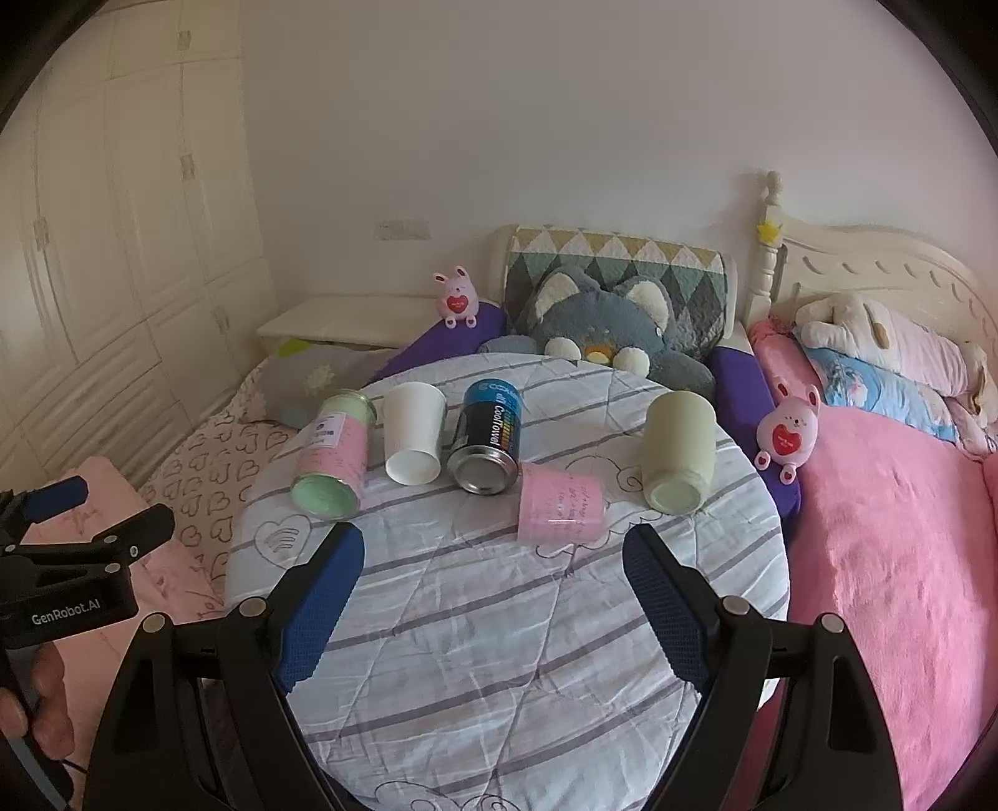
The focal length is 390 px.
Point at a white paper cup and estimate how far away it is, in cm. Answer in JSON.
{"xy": [413, 407], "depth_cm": 37.1}
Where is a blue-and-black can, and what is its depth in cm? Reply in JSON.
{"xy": [483, 463], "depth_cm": 33.2}
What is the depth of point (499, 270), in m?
1.10
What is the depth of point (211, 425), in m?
1.20
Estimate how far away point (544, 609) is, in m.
0.26
